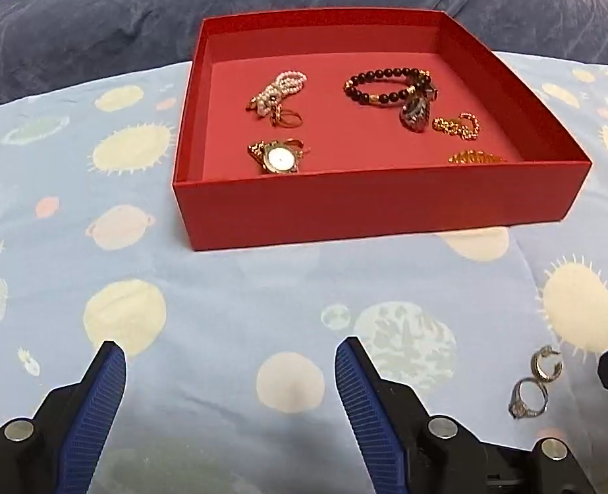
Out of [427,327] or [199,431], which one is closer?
[199,431]

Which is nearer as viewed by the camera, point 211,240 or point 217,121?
point 211,240

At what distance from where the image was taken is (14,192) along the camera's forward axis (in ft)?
0.825

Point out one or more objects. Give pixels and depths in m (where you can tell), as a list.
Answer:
- gold watch (280, 159): 0.248 m
- silver ring (527, 401)
- bangle (477, 157)
- red box (375, 200): 0.201 m
- gold chain (457, 126)
- dark bead bracelet (385, 85)

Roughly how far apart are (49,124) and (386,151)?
0.294 meters

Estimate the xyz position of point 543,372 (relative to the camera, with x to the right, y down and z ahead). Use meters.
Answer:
(0.121, 0.060, 0.171)

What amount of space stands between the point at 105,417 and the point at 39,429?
0.083 feet

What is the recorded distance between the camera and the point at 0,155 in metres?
0.284

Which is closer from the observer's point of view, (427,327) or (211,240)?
(427,327)

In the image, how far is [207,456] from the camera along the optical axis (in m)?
0.148

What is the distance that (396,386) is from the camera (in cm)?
9.8

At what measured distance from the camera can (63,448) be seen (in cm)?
6.5

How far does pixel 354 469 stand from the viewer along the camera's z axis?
0.481ft

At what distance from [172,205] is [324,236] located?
0.095 meters

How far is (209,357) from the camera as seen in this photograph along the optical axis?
17.8 cm

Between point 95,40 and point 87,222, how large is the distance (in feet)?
2.265

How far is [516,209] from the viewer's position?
0.722 feet

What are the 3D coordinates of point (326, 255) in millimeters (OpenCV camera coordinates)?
(12, 5, 216)
